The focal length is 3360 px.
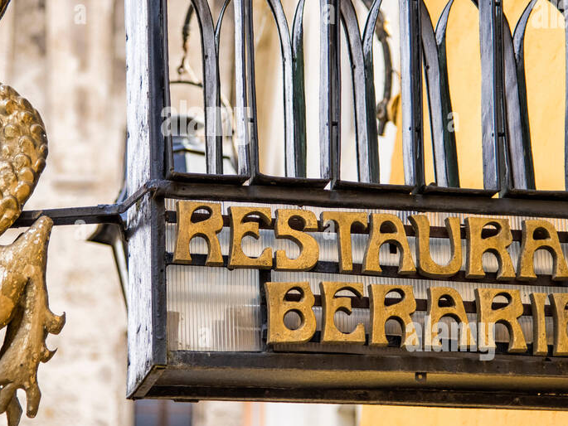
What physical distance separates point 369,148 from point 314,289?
2.38 feet

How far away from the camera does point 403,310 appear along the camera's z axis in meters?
7.23

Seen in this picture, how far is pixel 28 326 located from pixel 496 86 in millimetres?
1195

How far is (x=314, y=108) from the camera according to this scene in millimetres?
18159

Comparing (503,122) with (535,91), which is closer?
(503,122)

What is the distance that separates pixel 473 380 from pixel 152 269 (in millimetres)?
853

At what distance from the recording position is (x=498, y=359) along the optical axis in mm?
7261

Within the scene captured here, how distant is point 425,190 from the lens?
738 cm

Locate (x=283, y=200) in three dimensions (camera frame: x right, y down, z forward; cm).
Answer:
(0, -3, 726)

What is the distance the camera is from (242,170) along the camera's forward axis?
732cm

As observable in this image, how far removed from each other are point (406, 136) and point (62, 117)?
25888 millimetres

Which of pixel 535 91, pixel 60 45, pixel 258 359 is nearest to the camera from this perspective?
pixel 258 359

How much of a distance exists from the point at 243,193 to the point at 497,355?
654 millimetres

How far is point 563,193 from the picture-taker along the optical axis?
7.49 m

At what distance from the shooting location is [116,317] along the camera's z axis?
3315 cm

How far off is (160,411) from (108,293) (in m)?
1.37

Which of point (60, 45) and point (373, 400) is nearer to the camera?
point (373, 400)

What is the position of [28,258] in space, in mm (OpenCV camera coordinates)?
(-583, 103, 7659)

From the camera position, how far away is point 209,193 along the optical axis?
284 inches

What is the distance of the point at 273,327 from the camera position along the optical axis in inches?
278

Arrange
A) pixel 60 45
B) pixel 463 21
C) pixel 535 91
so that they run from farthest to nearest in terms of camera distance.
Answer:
pixel 60 45, pixel 463 21, pixel 535 91

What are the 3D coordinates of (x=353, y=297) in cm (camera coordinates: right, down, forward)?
(15, 18, 726)
